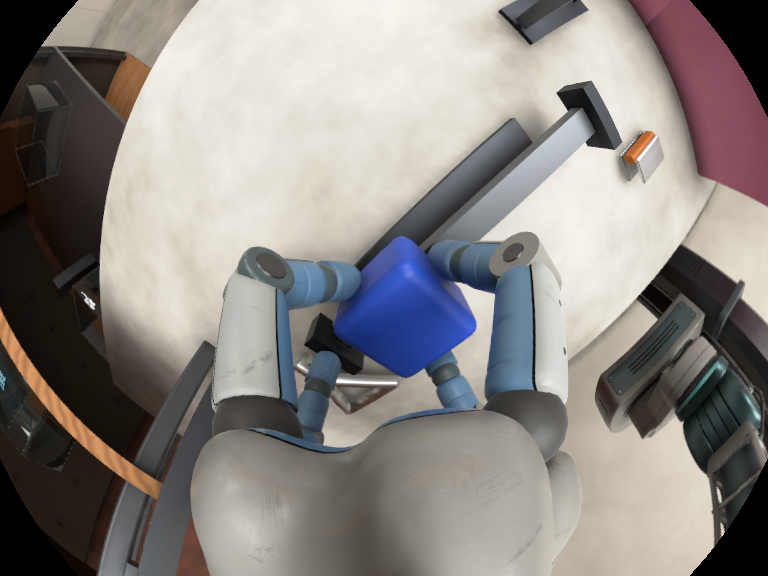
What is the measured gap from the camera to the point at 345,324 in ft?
0.41

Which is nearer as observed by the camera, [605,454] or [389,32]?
[389,32]

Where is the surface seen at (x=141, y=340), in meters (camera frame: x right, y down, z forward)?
(-0.408, 0.088, 0.280)

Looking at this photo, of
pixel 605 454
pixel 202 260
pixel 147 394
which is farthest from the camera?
pixel 605 454

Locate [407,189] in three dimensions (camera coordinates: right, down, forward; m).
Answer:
(0.018, -0.077, 0.187)

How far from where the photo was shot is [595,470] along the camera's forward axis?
2.852ft

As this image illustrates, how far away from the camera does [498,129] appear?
0.16 metres

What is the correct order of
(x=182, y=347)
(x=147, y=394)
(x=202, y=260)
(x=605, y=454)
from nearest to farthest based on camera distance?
(x=202, y=260)
(x=182, y=347)
(x=147, y=394)
(x=605, y=454)

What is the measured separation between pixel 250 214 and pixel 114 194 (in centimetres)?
21.5

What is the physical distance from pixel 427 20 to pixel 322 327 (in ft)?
0.85

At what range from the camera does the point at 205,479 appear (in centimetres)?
2.6

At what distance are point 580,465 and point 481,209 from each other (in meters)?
1.87

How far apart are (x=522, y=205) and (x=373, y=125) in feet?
0.46

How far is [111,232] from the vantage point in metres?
0.19

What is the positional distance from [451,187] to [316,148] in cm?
10.8

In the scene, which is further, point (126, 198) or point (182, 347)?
point (182, 347)

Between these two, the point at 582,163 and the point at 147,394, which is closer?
the point at 582,163

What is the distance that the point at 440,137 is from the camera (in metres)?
0.17

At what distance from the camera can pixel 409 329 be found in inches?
4.97

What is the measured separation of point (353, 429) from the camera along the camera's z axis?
36.6 cm

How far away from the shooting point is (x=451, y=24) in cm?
11.4

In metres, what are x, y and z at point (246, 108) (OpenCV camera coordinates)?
(-0.111, -0.144, 0.146)

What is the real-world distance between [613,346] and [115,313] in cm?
239.7
